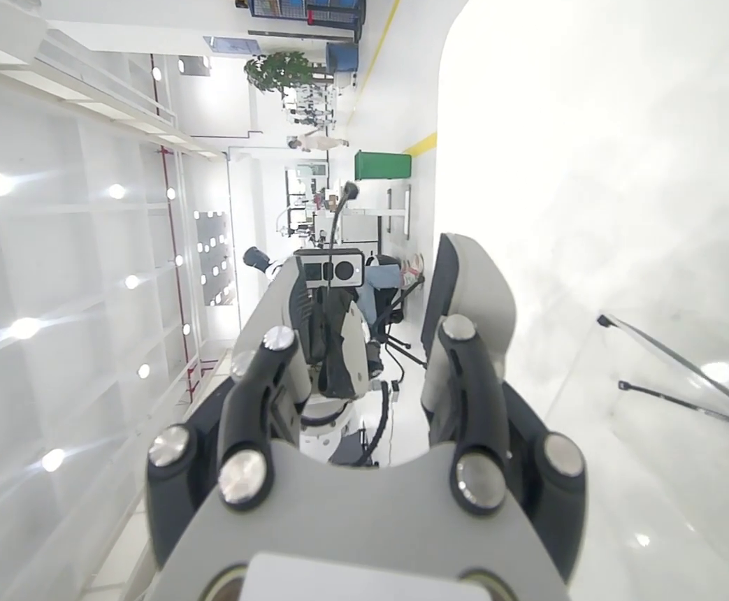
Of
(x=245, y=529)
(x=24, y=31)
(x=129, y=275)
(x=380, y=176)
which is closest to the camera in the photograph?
(x=245, y=529)

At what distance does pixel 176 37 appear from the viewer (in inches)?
130.87

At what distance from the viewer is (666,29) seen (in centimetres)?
13.4

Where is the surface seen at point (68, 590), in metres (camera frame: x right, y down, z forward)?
(-3.591, 3.447, 4.287)

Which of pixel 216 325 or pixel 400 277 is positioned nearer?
pixel 400 277

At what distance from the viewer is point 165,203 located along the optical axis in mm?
5794

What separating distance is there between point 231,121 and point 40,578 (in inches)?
268.71

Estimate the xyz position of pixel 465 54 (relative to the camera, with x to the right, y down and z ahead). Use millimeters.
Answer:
(118, -289, 326)

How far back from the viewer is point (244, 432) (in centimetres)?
7.1

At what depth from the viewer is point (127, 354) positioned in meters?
5.096

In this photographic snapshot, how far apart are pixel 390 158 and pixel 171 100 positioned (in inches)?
212.12

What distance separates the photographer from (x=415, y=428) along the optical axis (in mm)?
2930

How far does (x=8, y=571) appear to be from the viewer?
12.205 ft

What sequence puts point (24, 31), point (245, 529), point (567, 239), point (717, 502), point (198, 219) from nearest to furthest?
point (245, 529), point (717, 502), point (567, 239), point (24, 31), point (198, 219)

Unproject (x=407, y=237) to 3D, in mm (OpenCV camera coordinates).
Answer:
(372, -572, 2688)

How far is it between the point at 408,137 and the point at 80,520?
6.094m

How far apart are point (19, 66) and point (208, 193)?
9.560 feet

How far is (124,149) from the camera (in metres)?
4.861

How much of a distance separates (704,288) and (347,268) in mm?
223

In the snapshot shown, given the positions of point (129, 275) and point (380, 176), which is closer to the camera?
point (380, 176)

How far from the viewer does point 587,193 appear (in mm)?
190

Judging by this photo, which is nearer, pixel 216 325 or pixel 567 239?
pixel 567 239

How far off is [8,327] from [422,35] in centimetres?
518.3
